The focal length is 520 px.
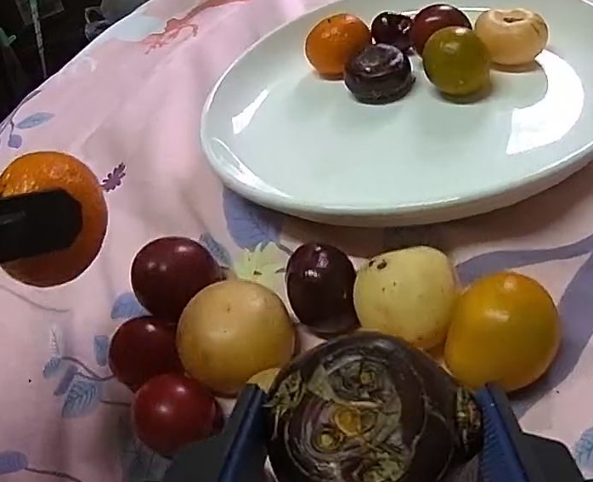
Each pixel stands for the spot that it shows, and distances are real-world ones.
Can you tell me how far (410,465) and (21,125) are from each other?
54.0cm

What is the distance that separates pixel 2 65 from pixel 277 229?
1.966m

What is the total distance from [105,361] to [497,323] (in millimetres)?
180

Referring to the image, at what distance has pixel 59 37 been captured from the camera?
161.5cm

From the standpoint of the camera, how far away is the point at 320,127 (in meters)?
0.306

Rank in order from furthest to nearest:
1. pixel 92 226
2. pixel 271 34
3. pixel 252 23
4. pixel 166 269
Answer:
pixel 252 23, pixel 271 34, pixel 166 269, pixel 92 226

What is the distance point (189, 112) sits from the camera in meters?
0.386

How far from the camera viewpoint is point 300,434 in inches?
4.02

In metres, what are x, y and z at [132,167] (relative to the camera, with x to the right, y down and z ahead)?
(-0.117, -0.053, 0.358)

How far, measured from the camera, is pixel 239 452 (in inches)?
3.57

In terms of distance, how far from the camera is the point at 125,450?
199 mm

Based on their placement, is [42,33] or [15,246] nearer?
[15,246]

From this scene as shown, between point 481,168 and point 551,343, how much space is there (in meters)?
0.112

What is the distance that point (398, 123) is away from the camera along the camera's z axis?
284 mm

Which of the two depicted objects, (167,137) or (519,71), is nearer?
(519,71)

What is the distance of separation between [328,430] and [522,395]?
9.5cm

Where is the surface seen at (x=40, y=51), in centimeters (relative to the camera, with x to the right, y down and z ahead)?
(-95.0, -68.3, 165.3)

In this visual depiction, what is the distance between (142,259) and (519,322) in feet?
0.517

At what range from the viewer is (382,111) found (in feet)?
0.975

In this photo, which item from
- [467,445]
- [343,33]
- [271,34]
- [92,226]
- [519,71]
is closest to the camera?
[467,445]

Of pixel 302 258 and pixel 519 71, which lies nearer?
pixel 302 258

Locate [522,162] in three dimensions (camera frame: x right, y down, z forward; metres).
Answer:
(0.106, -0.038, 0.231)

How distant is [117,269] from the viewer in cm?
28.3
